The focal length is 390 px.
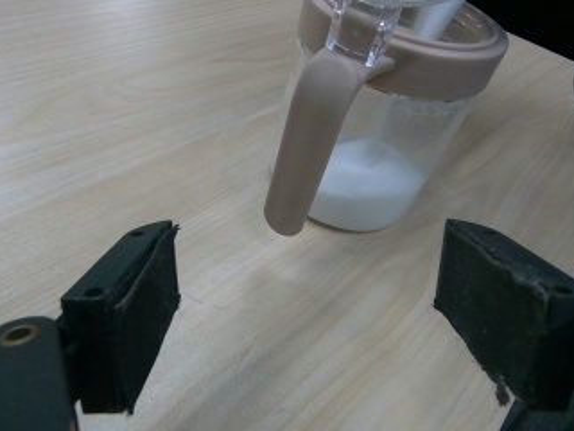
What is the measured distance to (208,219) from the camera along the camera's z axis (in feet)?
0.595

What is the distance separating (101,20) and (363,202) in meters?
0.260

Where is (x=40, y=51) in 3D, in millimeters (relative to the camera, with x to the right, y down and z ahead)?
(-163, -108, 250)

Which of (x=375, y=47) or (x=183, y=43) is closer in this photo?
(x=375, y=47)

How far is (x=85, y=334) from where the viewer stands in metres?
0.066

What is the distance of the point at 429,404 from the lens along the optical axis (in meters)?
0.142

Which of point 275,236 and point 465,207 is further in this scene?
point 465,207

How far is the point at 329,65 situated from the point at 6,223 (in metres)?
0.144

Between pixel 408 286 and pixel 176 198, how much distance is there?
0.379 ft

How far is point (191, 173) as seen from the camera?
0.656ft

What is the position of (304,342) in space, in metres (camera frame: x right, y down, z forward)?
(0.006, 0.048, 0.149)

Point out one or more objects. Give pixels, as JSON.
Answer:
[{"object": "clear jug", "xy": [382, 135]}]

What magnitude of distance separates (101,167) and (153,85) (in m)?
0.084

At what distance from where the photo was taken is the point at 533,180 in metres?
0.256

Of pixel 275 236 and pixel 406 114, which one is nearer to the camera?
pixel 406 114

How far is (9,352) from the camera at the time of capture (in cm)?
5.9

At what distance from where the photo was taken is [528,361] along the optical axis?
6.8 cm

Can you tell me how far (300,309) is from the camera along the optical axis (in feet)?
0.519
